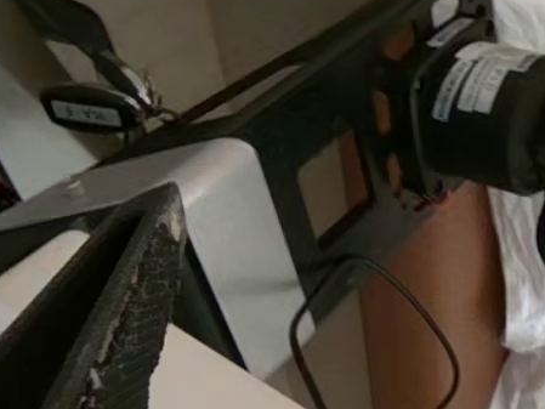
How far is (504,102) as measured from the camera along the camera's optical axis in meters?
0.45

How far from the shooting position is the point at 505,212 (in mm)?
708

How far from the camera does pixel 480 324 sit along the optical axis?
804mm

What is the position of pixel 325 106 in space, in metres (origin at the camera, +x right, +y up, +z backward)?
(0.033, 0.056, -0.464)

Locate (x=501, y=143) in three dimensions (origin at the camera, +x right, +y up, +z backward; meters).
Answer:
(0.132, 0.035, -0.445)

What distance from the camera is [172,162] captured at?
0.41 m

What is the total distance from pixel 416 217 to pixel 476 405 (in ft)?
1.41

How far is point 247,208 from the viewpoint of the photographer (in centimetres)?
42.4

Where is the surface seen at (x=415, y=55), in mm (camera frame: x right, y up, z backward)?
(91, 93, -496)

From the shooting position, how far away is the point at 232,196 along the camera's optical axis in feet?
1.36

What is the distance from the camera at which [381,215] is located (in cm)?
52.2

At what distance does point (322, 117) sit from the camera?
46.4 centimetres

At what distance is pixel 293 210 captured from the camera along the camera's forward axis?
457 millimetres
